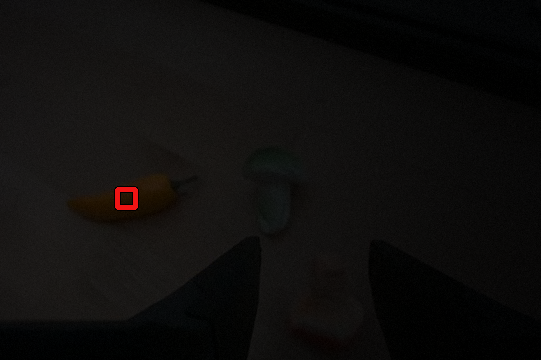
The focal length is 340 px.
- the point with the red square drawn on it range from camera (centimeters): 15.6
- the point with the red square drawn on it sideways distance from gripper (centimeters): left 8.3
